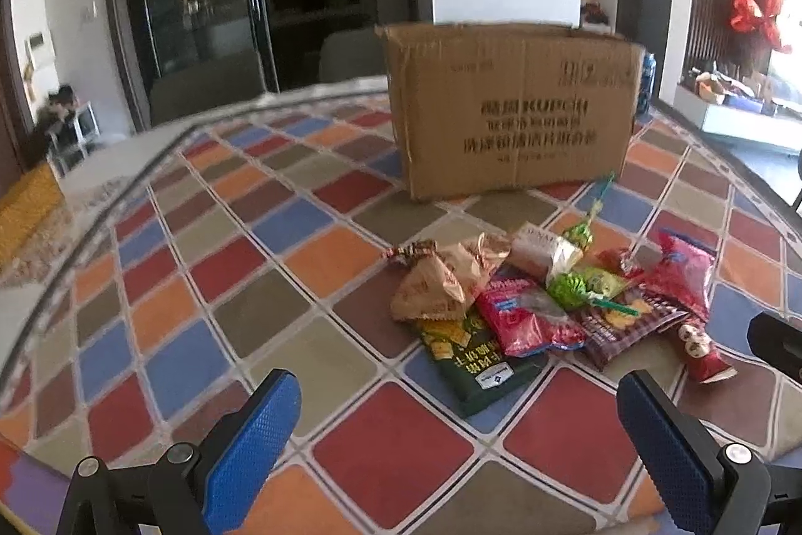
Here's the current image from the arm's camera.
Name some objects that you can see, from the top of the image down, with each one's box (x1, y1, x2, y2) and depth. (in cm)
brown cardboard box: [378, 24, 644, 200]; 30.3 cm
gray chair: [319, 26, 387, 83]; 73.4 cm
gray chair: [150, 49, 266, 126]; 76.4 cm
blue can: [636, 53, 657, 116]; 50.3 cm
green lollipop: [562, 172, 615, 252]; 28.6 cm
red candy wrapper: [639, 229, 715, 323]; 24.9 cm
green lollipop: [547, 273, 639, 317]; 24.2 cm
red candy wrapper: [476, 278, 585, 357]; 22.7 cm
dark green snack packet: [416, 308, 548, 417]; 21.8 cm
red candy wrapper: [666, 318, 737, 384]; 19.6 cm

